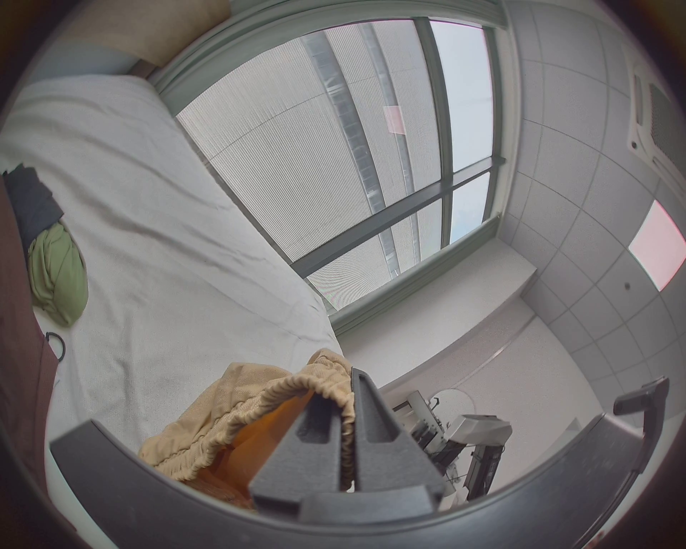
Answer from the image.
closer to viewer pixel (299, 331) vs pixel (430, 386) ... pixel (299, 331)
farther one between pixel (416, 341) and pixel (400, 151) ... pixel (416, 341)
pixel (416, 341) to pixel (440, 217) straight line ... 1.40 meters
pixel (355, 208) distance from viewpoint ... 1.45 meters
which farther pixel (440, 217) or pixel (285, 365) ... pixel (440, 217)
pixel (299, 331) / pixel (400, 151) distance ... 1.43 meters
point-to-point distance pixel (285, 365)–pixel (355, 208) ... 1.25 meters
